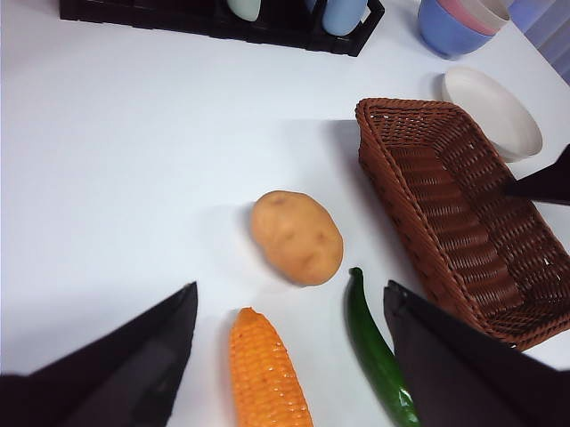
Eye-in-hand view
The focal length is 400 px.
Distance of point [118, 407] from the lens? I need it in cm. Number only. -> 8.3
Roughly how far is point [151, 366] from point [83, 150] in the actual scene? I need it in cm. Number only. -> 31.3
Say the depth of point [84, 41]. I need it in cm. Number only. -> 42.3
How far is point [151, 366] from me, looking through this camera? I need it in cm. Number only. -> 9.6
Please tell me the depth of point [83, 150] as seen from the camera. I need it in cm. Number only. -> 35.5
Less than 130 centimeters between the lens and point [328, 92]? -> yes
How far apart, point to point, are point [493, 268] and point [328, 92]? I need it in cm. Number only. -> 30.2
